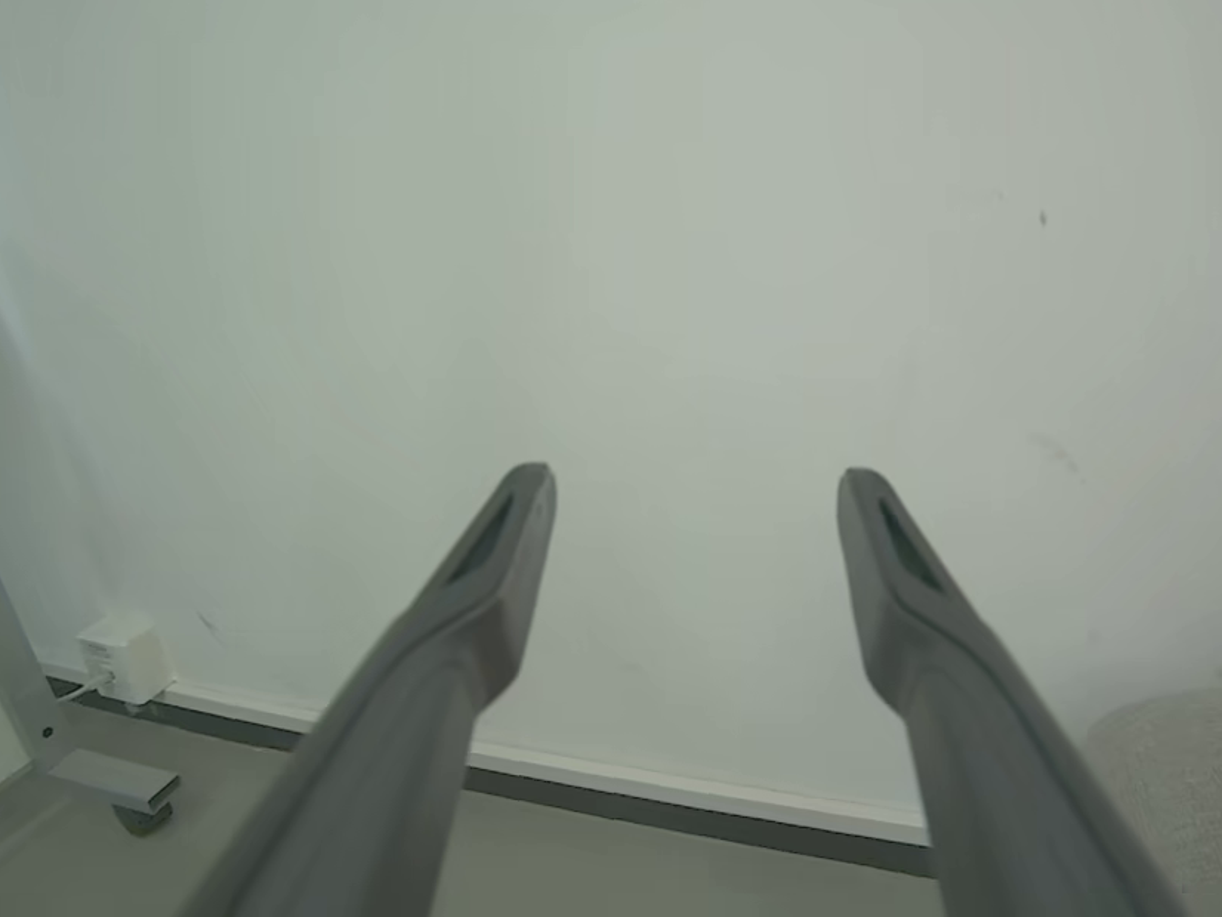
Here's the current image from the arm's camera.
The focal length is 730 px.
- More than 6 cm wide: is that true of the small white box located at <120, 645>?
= yes
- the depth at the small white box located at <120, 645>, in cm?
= 85.3
